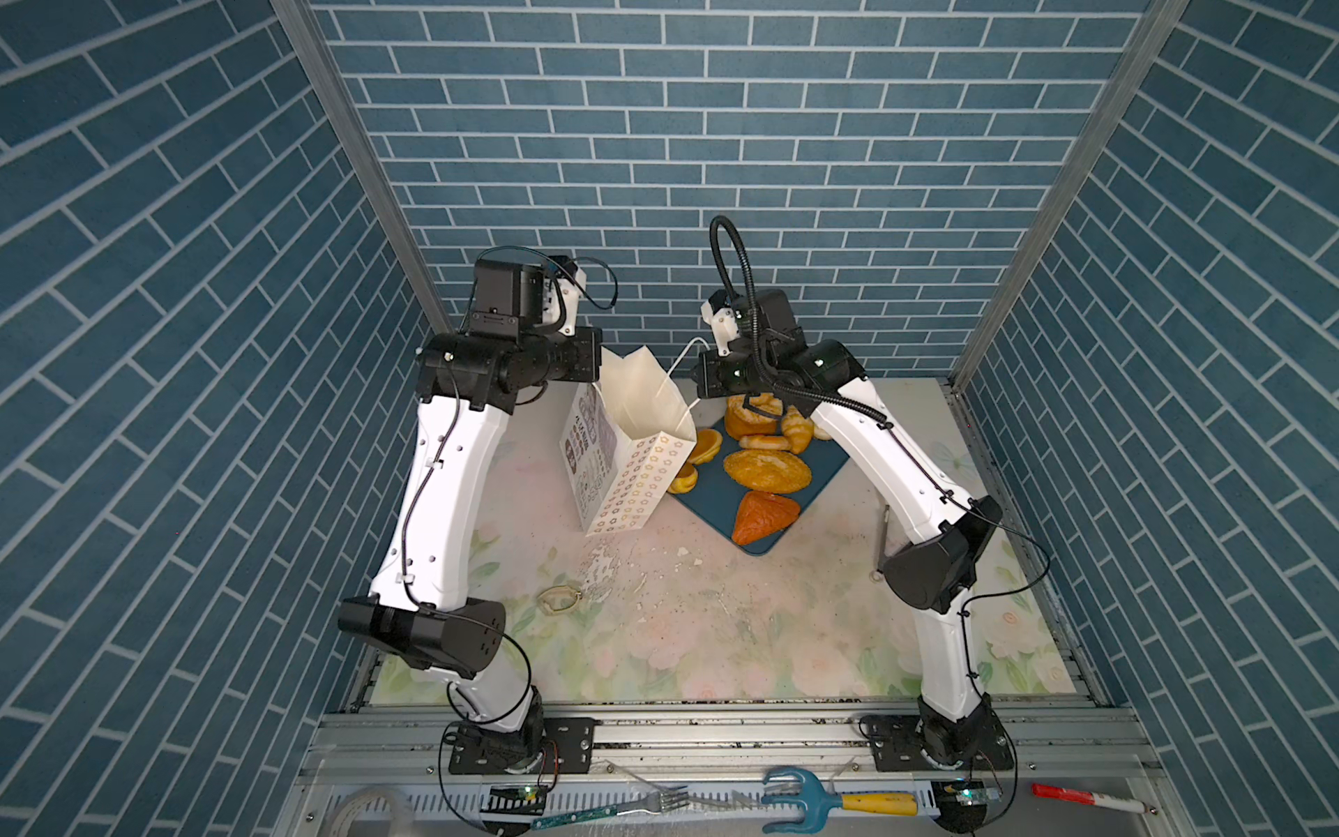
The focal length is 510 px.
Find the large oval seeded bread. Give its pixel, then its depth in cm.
(746, 468), 101.8 cm
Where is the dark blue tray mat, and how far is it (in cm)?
(743, 494), 101.6 cm
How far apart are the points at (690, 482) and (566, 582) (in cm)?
29.0
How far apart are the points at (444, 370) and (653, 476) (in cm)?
43.1
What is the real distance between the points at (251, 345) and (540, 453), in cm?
53.7
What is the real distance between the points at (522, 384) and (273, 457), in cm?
44.9
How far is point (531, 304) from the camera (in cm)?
52.8
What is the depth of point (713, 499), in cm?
102.6
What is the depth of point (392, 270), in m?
0.988
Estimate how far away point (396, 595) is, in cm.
42.0
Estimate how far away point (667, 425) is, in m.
0.885
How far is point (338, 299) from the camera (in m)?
0.830
